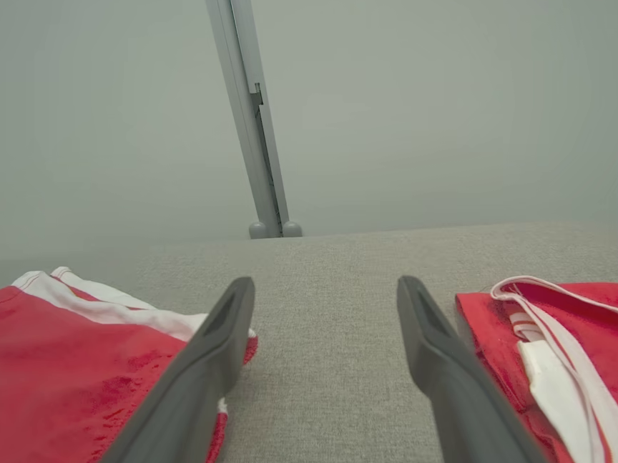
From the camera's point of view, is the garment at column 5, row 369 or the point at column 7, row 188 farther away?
the point at column 7, row 188

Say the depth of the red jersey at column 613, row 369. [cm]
about 16.9 centimeters

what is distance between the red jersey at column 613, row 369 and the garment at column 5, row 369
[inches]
about 14.8 inches

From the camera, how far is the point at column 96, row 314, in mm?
about 288 millimeters

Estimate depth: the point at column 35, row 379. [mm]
about 227 millimeters

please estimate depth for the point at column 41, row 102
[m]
about 0.694 meters

